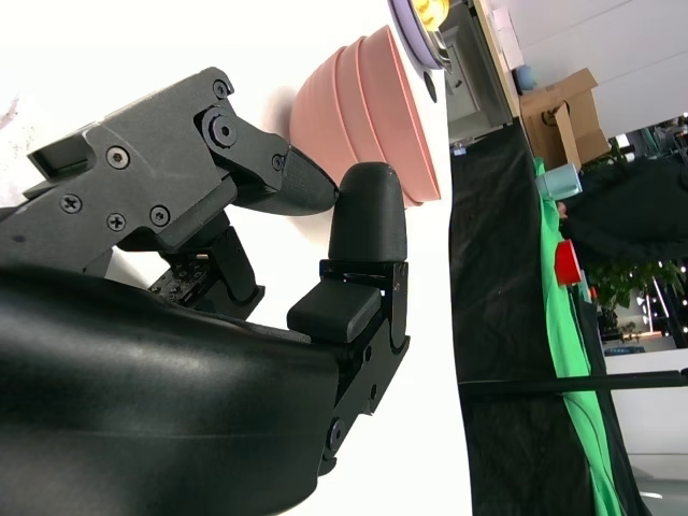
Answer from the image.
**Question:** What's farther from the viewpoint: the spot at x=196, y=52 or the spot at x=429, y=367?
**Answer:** the spot at x=429, y=367

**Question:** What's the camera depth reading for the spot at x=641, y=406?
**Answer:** approximately 1519 mm

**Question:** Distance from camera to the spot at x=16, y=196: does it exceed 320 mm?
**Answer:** no

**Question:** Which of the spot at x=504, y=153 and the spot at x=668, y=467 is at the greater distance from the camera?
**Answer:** the spot at x=668, y=467

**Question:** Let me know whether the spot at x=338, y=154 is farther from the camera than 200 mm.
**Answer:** yes

